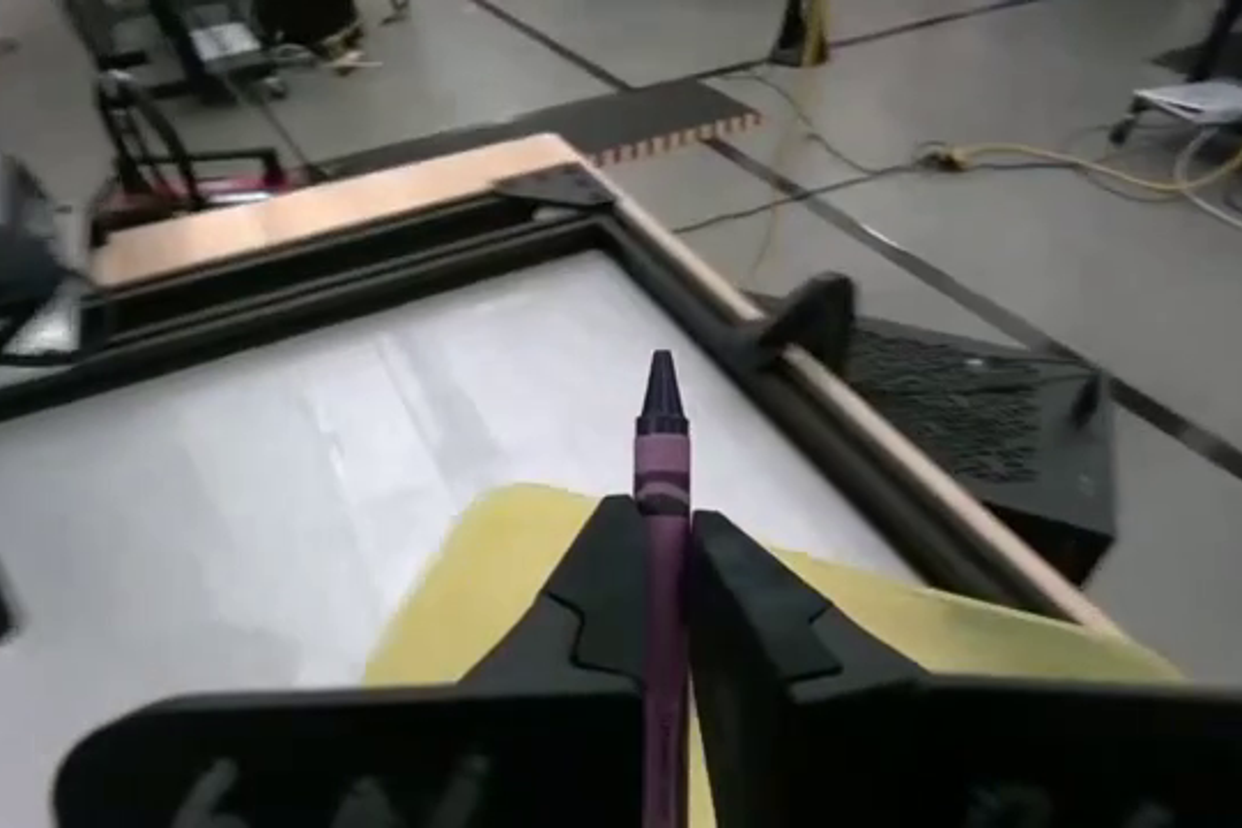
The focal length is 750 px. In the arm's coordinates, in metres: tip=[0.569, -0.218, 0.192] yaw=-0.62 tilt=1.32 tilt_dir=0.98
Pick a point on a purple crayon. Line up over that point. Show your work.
Purple crayon: at (658, 495)
Where the gripper would land: (663, 543)
Error right in the image ≈ -0.001 m
Error up in the image ≈ 0.001 m
Image right, in the arm's axes = (cos(yaw), sin(yaw)) = (cos(-0.62), sin(-0.62)) = (0.814, -0.581)
Image up, in the arm's axes = (-sin(yaw), cos(yaw)) = (0.581, 0.814)
Move = error right × image right + error up × image up = -0.001 × (0.814, -0.581) + 0.001 × (0.581, 0.814) = (0.000, 0.001) m
New position = tip + move = (0.569, -0.218) + (0.000, 0.001) = (0.569, -0.217) m
Distance to move = √(0.000² + 0.001²) = 0.001 m
Lined up already (within 0.02 m)? 0.001 < 0.02, so yes
